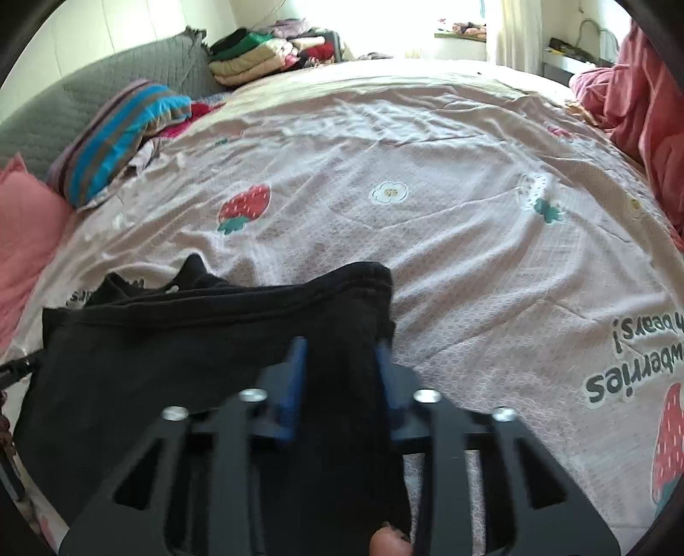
Say which is nearer to the lens: point x=410, y=421 or the strawberry-print sheet at pixel x=428, y=213.
Answer: Point x=410, y=421.
what depth is point x=355, y=422 at
(in cm)
Answer: 9.8 cm.
What's the camera's distance to point x=425, y=310? (in cm)
Answer: 14.6 cm.
Find the depth of point x=165, y=264. (in cm)
Answer: 21.7 cm.
How far does point x=277, y=269 lie from the point of view of this shot? (in cm)
Answer: 18.6 cm.
Which is at a greater distance from the camera, point x=136, y=275 or point x=216, y=176?
Answer: Point x=216, y=176.
